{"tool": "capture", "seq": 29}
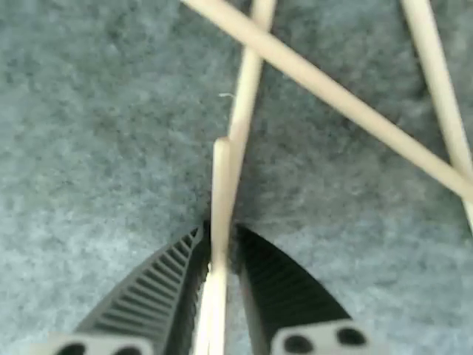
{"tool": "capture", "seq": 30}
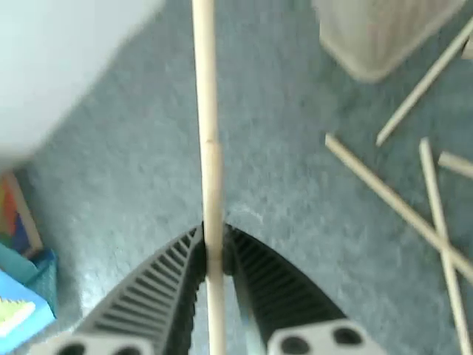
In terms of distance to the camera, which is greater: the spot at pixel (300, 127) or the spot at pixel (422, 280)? spot at pixel (300, 127)
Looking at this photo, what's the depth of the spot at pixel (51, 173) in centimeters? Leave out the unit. 41.9
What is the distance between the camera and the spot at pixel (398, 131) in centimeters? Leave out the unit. 26.4
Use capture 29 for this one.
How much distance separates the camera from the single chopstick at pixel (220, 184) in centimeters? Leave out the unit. 10.6
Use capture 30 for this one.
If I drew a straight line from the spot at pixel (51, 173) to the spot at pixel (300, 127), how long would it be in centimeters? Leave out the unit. 31.5
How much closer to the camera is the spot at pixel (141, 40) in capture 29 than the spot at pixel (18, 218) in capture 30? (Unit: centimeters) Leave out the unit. 34.4
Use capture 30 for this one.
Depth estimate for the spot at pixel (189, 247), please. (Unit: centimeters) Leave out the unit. 11.1
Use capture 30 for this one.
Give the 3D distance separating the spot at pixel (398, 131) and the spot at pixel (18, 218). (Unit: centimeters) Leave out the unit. 44.8
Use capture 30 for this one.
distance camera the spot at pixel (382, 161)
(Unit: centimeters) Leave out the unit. 26.8
